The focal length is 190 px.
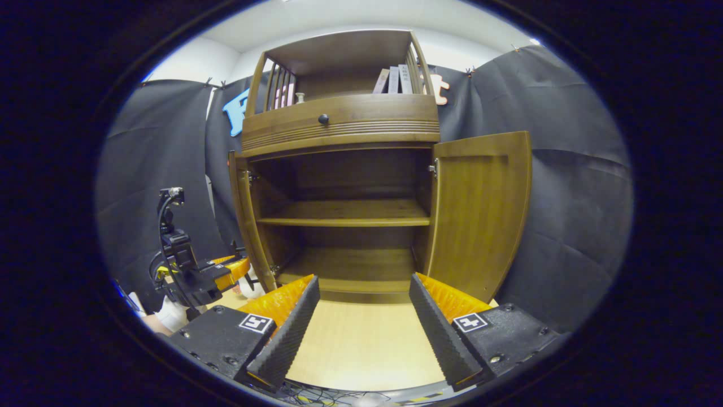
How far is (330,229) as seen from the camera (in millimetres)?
876

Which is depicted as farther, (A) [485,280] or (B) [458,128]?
(B) [458,128]

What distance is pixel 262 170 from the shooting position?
1.790 feet

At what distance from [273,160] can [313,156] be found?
0.214 meters

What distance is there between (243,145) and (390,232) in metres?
0.736

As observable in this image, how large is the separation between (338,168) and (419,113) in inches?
19.49

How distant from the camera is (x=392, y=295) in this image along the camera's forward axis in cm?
63.5

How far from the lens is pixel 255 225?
0.480 metres

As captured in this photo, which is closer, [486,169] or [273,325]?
[273,325]

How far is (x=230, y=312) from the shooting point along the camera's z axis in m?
0.064

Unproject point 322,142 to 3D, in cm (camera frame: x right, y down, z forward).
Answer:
(-10.1, -18.5, 41.5)

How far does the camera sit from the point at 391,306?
1.874ft

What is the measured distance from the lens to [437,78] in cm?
78.0

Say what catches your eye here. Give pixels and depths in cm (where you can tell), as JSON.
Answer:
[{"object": "brown wooden shoe cabinet", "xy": [339, 127], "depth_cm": 40.1}, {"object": "light wooden floor", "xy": [356, 345]}]

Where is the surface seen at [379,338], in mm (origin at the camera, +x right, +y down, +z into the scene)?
(53, 455, 412)

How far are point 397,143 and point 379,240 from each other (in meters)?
0.584

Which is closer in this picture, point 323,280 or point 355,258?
point 323,280

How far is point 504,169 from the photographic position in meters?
0.170
